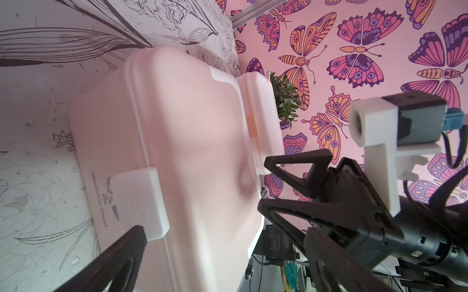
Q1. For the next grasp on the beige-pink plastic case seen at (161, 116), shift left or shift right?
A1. left

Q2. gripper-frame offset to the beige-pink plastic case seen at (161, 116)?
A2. 45 mm left, 52 mm up, 48 mm forward

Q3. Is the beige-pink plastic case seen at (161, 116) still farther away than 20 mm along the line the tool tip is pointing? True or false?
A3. true

